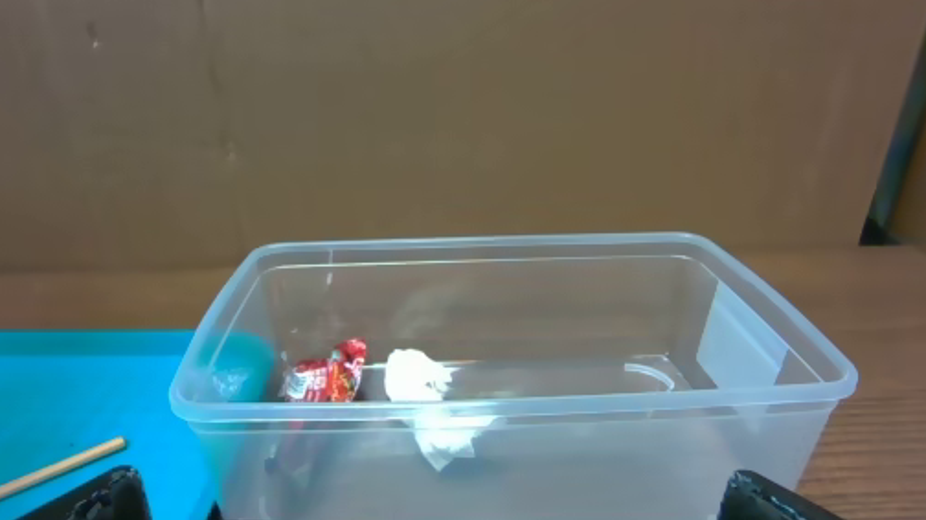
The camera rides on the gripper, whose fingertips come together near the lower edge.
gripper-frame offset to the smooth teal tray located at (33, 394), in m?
0.288 to the left / 0.179 down / 0.280 forward

